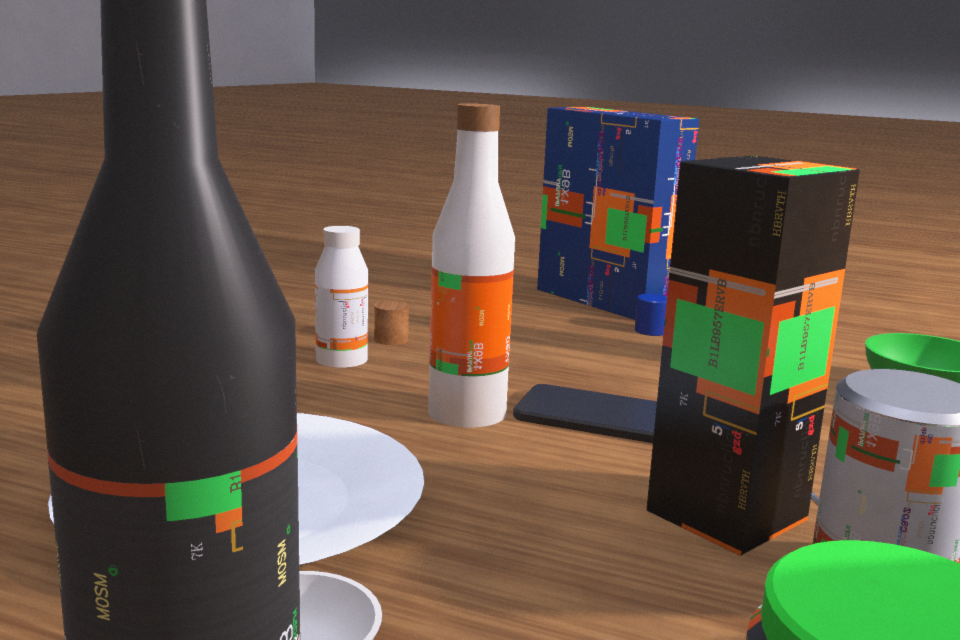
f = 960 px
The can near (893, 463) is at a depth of 18.6 inches.
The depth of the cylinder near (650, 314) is 37.3 inches.
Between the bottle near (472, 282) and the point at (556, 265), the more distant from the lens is the point at (556, 265).
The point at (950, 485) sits 18.5 inches from the camera.
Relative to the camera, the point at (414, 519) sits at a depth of 22.4 inches.
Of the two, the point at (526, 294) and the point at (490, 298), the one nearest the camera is the point at (490, 298).
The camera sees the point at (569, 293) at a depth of 42.2 inches.
